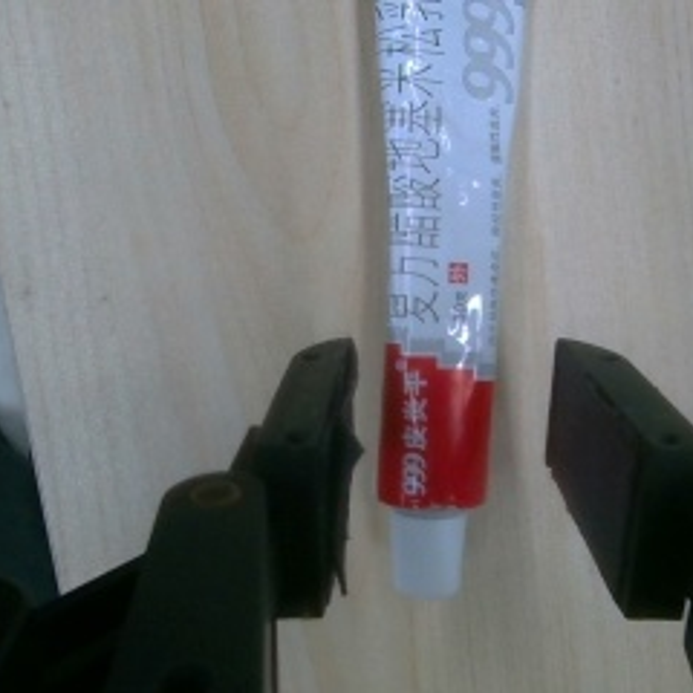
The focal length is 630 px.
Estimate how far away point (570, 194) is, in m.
0.129
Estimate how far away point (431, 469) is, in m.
0.105
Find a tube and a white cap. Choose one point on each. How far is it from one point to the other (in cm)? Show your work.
Tube: at (449, 38), depth ~ 10.6 cm
White cap: at (428, 529), depth ~ 10.7 cm
Gap across the image ~ 8.3 cm
Depth gap = 10.7 - 10.6 = 0.1 cm
Total distance = sqrt(gap across the image**2 + depth gap**2) = sqrt(8.3**2 + 0.1**2) = 8.3 cm
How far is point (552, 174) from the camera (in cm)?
12.8
